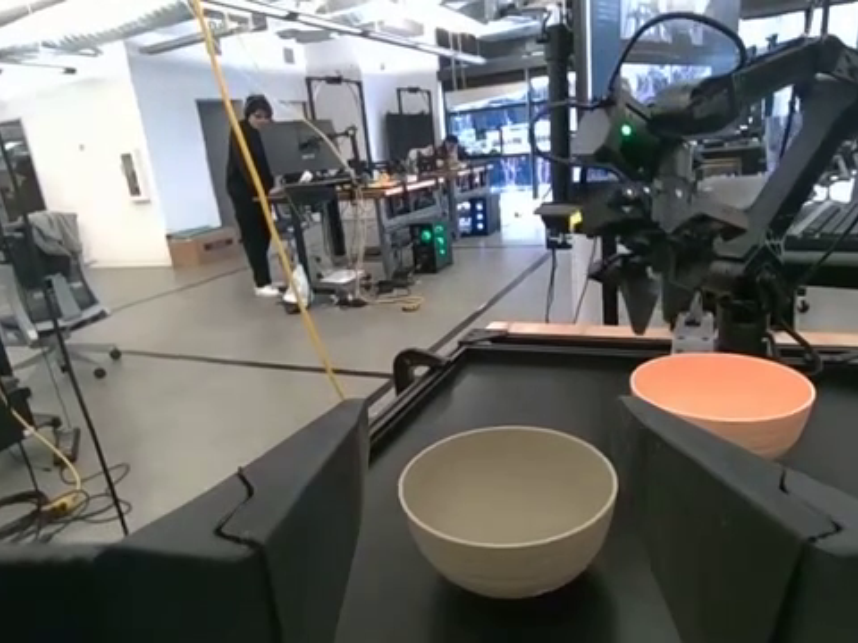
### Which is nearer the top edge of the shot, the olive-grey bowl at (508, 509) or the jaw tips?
The jaw tips

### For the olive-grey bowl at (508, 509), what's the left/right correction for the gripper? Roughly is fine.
Right 0.04 meters

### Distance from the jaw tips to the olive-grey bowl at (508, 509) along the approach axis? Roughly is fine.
0.29 meters

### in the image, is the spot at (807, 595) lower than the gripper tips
Yes

